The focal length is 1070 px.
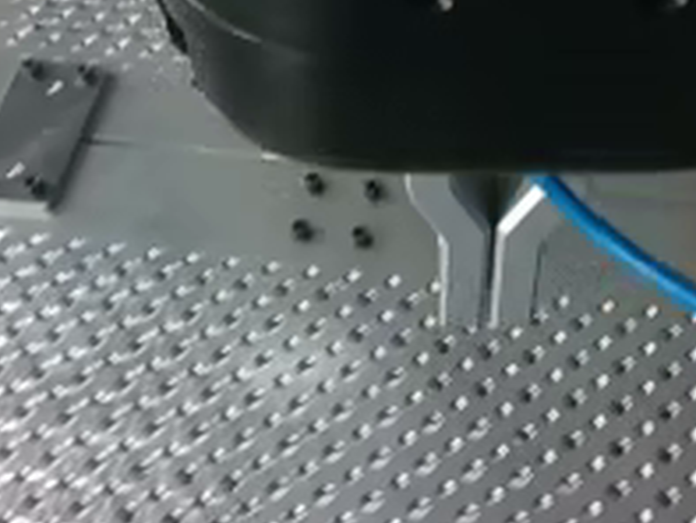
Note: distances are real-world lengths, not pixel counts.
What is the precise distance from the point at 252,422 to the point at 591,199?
197 millimetres

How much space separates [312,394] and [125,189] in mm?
157

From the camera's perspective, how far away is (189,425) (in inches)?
18.63

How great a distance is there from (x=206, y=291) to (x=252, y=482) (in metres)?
0.101

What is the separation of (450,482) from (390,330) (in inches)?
3.11

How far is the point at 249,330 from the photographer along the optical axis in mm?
498

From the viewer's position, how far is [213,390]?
0.483m

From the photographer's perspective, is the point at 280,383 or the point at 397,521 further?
the point at 280,383

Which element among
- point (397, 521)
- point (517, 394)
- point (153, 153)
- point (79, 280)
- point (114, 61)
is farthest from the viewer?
point (114, 61)

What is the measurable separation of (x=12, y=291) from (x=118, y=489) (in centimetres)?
12.1

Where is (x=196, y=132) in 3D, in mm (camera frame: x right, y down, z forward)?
(-80, -68, 572)

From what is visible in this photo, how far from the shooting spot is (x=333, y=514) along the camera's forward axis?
442 mm

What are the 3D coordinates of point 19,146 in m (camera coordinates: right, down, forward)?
(-0.171, -0.060, 0.571)

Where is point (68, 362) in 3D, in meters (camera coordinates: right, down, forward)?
(-0.127, 0.046, 0.497)

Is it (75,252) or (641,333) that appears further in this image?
(75,252)

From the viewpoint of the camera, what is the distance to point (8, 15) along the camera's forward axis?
638mm

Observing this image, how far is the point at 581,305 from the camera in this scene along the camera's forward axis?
489 millimetres

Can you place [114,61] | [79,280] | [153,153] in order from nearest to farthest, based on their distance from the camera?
[79,280] < [153,153] < [114,61]

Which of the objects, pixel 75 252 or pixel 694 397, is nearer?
pixel 694 397

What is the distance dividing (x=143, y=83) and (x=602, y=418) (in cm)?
31.0

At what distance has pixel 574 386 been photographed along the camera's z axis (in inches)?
18.31

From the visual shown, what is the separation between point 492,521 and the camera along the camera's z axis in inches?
17.09

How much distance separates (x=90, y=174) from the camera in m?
0.561
